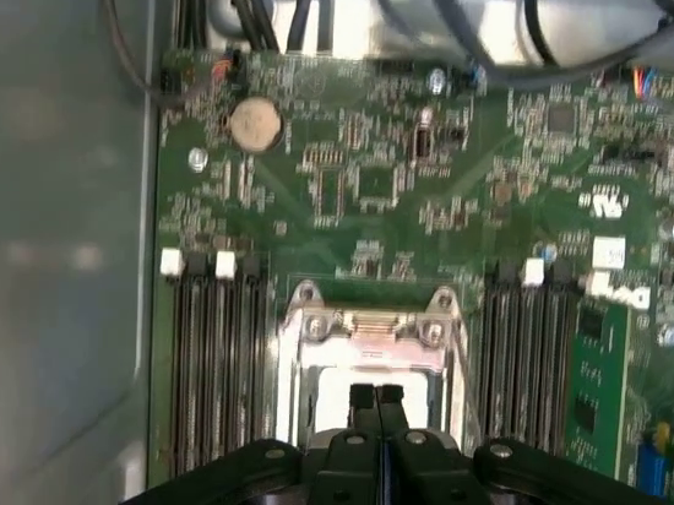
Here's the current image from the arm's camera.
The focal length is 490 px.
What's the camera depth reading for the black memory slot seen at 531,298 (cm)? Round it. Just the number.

19

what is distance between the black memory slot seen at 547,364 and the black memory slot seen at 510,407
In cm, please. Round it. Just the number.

2

